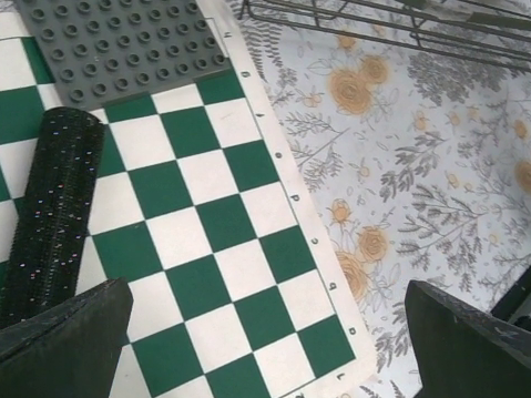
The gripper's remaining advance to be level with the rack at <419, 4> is 10.4 inches.
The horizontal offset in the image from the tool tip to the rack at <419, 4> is 4.3 inches right.
